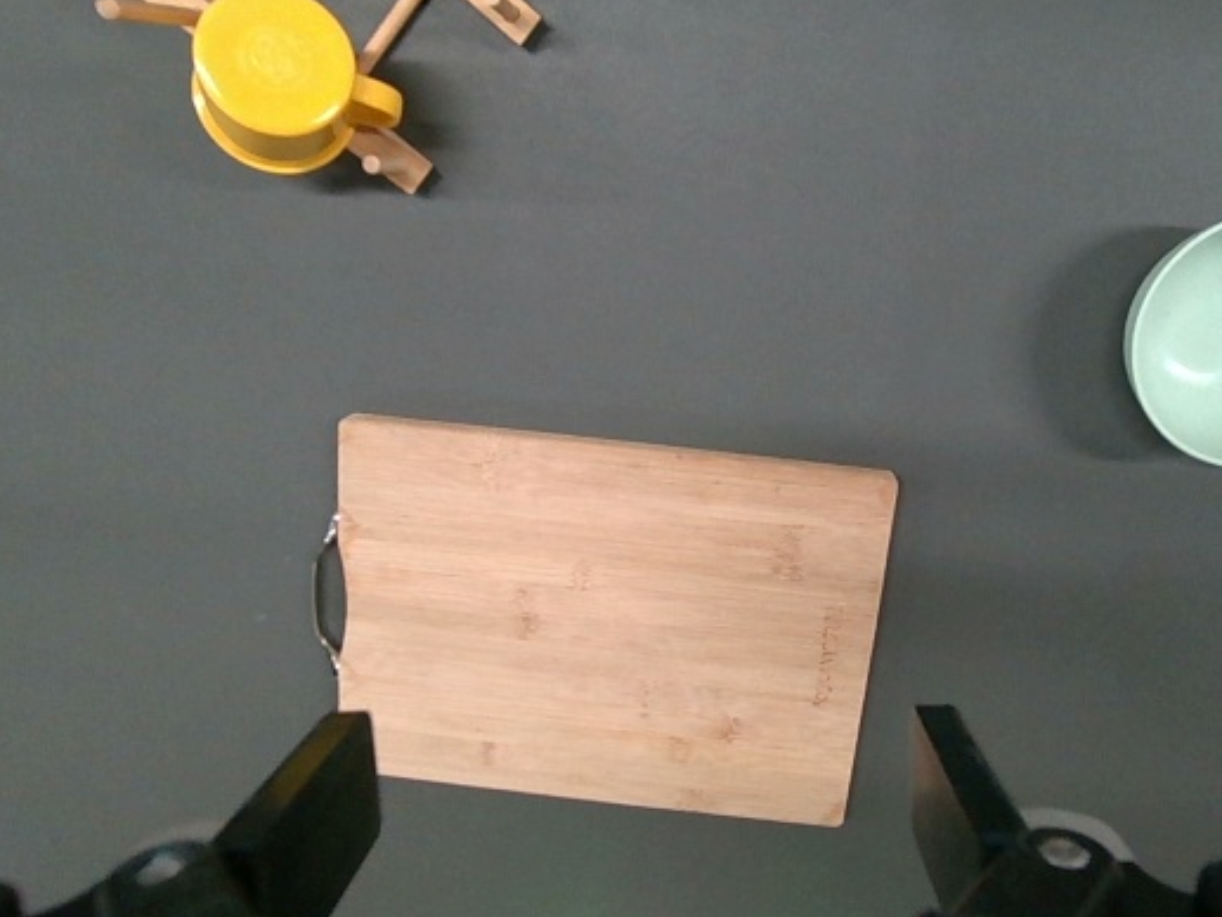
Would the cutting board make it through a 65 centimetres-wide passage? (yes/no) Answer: Yes
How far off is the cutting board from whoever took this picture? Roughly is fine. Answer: About 56 centimetres
